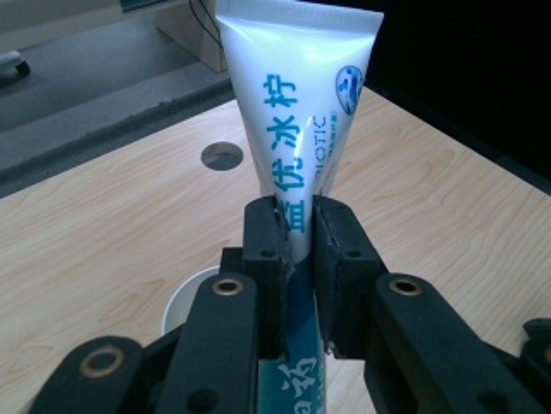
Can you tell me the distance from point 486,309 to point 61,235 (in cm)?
39.6

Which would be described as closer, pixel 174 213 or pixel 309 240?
pixel 309 240

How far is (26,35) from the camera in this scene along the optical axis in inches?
43.64

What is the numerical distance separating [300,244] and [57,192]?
0.374 meters

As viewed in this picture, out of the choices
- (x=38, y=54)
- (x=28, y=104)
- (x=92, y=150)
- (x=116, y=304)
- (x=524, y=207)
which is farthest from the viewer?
(x=38, y=54)

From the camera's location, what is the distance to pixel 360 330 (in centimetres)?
8.2

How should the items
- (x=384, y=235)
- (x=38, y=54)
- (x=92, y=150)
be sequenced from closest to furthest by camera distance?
(x=384, y=235)
(x=92, y=150)
(x=38, y=54)

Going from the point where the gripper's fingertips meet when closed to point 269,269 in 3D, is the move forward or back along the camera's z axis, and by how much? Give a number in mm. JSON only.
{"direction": "back", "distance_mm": 36}

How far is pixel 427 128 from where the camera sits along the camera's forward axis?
1.611 feet

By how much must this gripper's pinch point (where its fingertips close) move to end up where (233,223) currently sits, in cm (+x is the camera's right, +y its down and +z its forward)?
(-4.7, 0.9, 26.1)

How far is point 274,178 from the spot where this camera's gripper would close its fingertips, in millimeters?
20

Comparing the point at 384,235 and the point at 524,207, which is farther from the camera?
the point at 524,207

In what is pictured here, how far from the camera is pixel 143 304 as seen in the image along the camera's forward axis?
313 millimetres

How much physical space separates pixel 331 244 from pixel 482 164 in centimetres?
43.6

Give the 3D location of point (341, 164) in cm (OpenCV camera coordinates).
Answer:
(7.6, -4.9, 43.9)

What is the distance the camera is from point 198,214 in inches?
14.94

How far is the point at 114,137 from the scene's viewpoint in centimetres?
138.5

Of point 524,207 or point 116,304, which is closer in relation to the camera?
point 116,304

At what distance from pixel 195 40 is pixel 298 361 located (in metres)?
1.809

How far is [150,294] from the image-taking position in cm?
32.0

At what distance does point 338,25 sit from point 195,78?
1664 millimetres

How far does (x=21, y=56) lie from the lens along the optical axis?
1.543 metres

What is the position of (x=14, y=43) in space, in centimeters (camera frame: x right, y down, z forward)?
(-80.3, -50.2, 110.3)

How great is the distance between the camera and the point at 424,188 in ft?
1.379

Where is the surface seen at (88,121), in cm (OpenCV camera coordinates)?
(-72.1, -32.9, 140.3)

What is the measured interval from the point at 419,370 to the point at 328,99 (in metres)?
0.065

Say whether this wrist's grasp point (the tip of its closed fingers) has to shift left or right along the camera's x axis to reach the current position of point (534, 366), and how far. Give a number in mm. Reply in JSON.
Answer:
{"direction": "right", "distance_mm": 35}
